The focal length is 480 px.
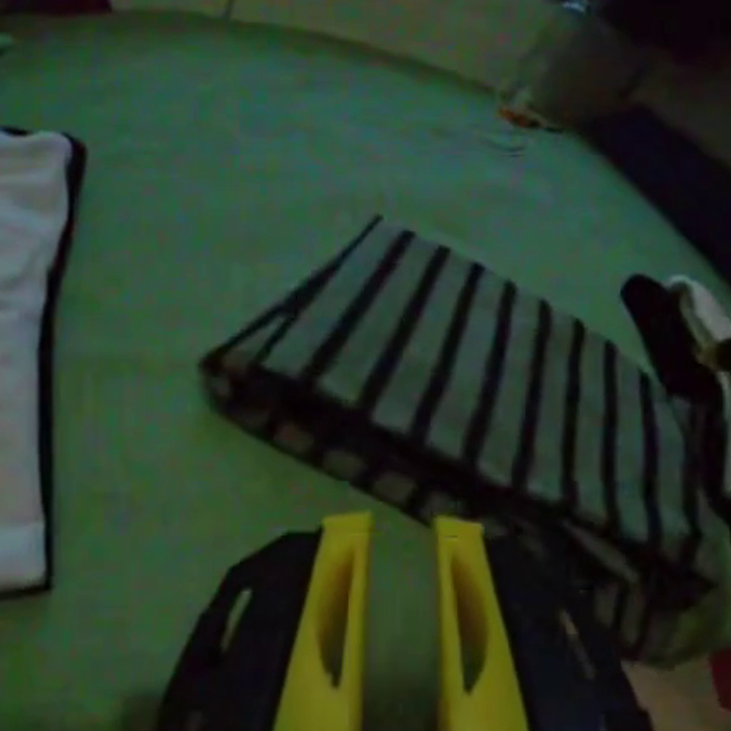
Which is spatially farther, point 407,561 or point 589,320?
point 589,320

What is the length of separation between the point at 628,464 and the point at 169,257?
61.7cm

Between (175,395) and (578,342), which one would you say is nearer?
(175,395)

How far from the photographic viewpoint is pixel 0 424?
13.84 inches

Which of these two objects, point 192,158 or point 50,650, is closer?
point 50,650

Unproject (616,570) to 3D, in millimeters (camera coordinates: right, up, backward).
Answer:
(273, -204, -436)

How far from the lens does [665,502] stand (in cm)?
52.2

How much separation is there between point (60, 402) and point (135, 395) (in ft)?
0.237

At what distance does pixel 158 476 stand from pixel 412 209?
63.8 cm

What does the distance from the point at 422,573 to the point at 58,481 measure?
1.098ft

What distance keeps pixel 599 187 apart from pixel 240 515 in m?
1.613

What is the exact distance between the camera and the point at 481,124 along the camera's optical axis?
1515 millimetres

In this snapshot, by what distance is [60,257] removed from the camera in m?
0.490

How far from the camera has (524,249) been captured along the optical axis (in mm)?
903

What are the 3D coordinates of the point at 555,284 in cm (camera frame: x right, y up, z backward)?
(33.1, 16.2, -84.6)

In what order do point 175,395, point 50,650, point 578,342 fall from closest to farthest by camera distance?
point 50,650
point 175,395
point 578,342

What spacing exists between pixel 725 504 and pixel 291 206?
78.8cm

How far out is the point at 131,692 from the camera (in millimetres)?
281

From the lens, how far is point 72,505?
1.170ft

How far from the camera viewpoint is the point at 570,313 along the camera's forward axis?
2.590ft

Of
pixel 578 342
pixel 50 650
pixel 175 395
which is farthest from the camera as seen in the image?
pixel 578 342

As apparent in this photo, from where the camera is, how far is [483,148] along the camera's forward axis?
4.266 feet

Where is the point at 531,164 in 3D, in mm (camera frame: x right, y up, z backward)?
(459, 628, -1376)
